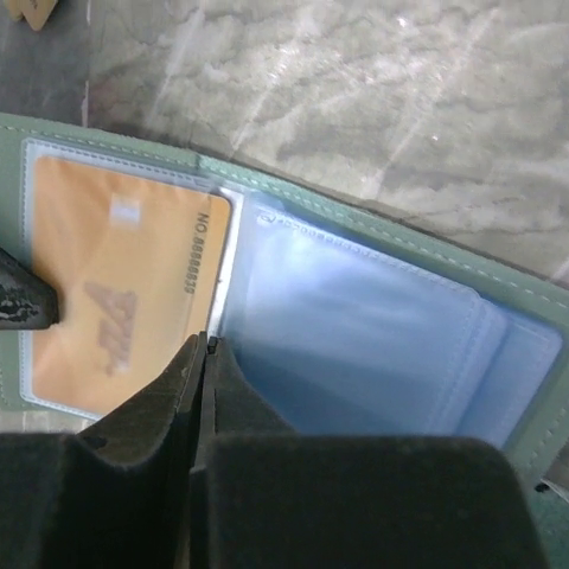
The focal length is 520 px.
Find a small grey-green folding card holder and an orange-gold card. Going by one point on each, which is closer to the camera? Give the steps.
Small grey-green folding card holder: at (397, 338), depth ≈ 11.6 cm
Orange-gold card: at (128, 230), depth ≈ 14.5 cm
Depths: 11.6 < 14.5
Closer: small grey-green folding card holder
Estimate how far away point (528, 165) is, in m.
0.098
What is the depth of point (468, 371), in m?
0.110
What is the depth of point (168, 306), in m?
0.150
